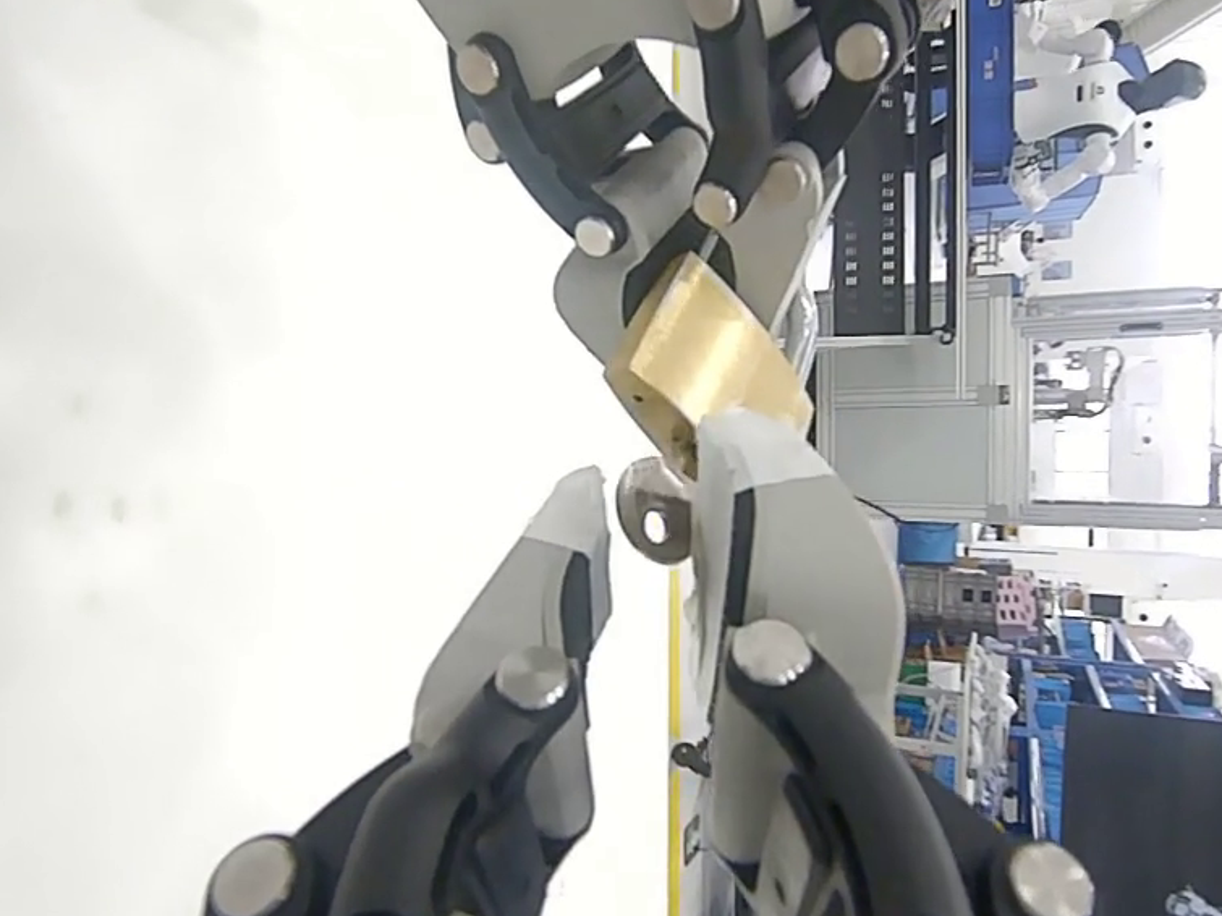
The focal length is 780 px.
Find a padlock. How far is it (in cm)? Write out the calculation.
Pixel: (708, 358)
Edges: (643, 428), (764, 327)
Size in the image = sqrt((764 - 643)^2 + (428 - 327)^2) = 158 px
Physical size ≈ 3.2 cm
Distance from the camera = focal length * physical size / size in the image = 780 * 3.2 / 158 = 15.8 cm
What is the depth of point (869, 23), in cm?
12.5
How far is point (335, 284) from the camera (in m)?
0.310
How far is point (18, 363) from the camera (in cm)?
20.8
